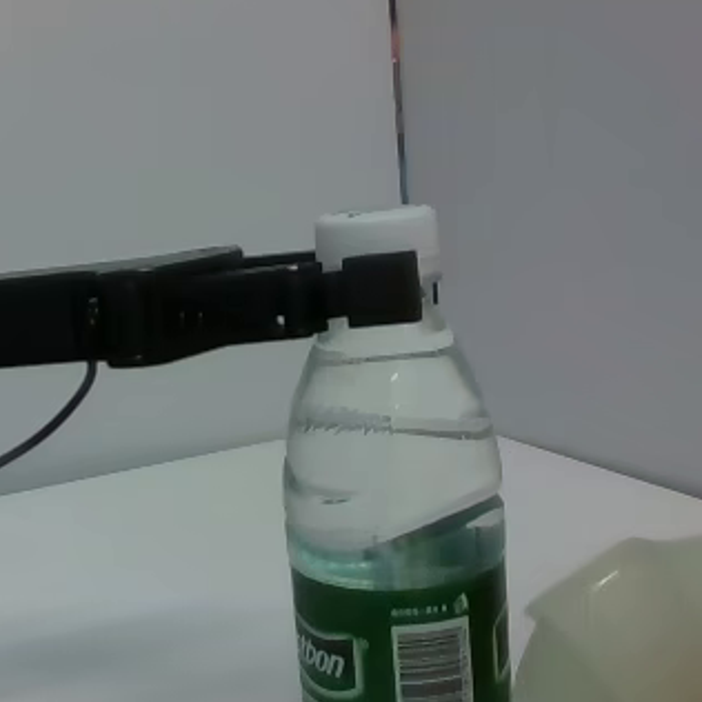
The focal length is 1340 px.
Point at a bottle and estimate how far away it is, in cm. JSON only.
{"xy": [392, 449], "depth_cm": 35.6}
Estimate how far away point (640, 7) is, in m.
0.65
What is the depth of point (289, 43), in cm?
82.4
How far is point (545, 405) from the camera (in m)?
0.77
